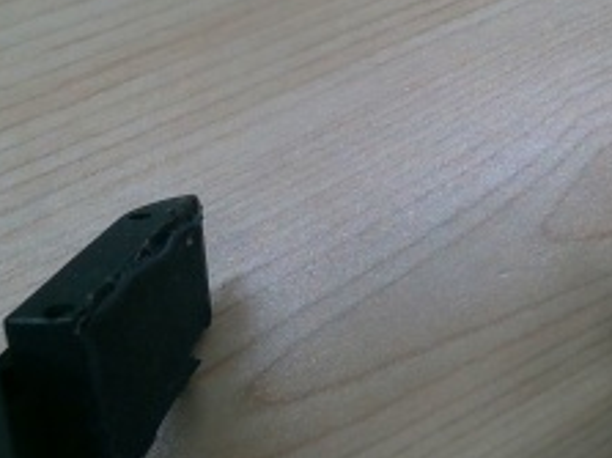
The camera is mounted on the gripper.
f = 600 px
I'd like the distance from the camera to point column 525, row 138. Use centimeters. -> 11.7
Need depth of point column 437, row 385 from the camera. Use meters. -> 0.099
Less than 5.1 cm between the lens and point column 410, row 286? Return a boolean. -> False
